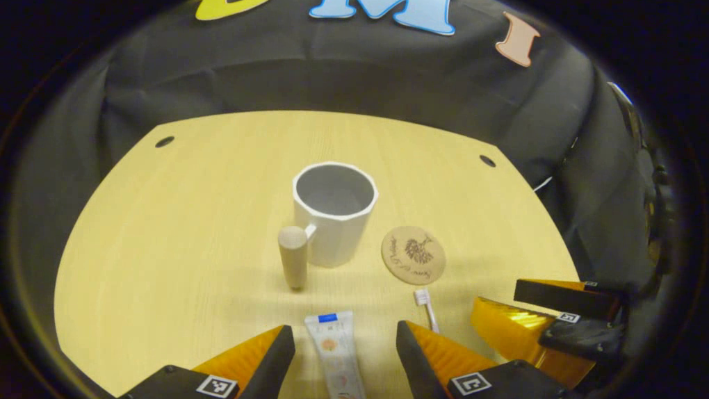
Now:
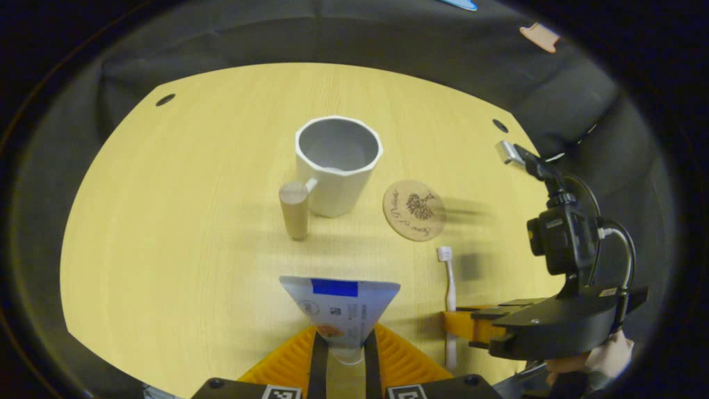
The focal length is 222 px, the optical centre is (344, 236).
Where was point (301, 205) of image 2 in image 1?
[300, 250]
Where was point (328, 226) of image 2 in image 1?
[328, 275]
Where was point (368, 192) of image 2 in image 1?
[366, 240]
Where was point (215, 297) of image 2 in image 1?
[212, 345]
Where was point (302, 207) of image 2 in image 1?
[302, 253]
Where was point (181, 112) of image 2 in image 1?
[180, 154]
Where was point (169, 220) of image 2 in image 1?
[165, 262]
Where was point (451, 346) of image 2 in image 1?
hidden
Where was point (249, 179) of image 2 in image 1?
[246, 227]
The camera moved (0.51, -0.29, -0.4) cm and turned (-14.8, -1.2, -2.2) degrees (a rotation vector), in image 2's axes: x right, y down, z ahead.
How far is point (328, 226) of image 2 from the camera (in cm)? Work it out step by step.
Same point in image 1: (328, 275)
Lens distortion: small
With the camera's turn undone = (328, 275) rotated by (14.8, 1.2, 2.2) degrees = (332, 217)
Parallax in y = 217 - 226 = -9 px, too small to triangulate
Estimated depth ≈ 30.0 cm
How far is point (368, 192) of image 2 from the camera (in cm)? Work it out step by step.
Same point in image 1: (366, 240)
Lens distortion: small
With the camera's turn undone = (366, 240) rotated by (14.8, 1.2, 2.2) degrees = (372, 183)
Parallax in y = 183 - 192 = -9 px, too small to triangulate
Estimated depth ≈ 32.6 cm
